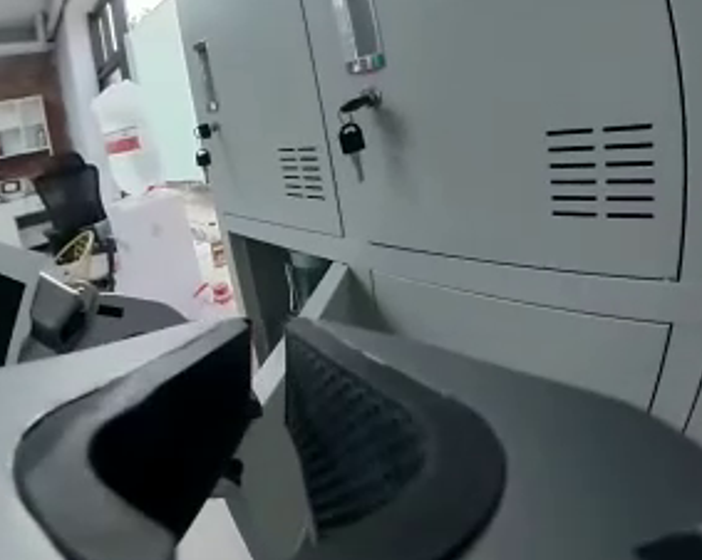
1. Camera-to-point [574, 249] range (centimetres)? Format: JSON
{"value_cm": 26}
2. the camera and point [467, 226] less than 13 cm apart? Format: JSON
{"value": false}
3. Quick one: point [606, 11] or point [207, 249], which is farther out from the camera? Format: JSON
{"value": "point [207, 249]"}
